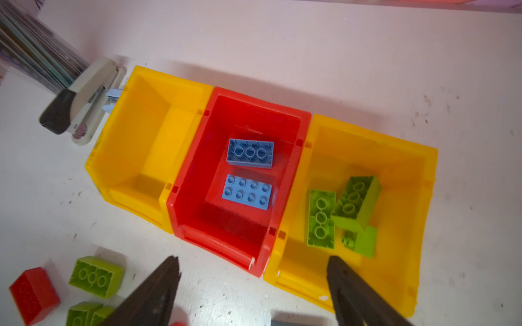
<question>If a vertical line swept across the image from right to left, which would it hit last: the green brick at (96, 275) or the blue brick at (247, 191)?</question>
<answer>the green brick</answer>
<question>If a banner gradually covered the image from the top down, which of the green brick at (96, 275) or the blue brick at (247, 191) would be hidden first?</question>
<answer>the blue brick</answer>
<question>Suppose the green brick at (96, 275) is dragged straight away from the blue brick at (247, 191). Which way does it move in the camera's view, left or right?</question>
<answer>left</answer>
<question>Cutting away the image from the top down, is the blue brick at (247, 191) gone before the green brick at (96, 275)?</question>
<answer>yes</answer>
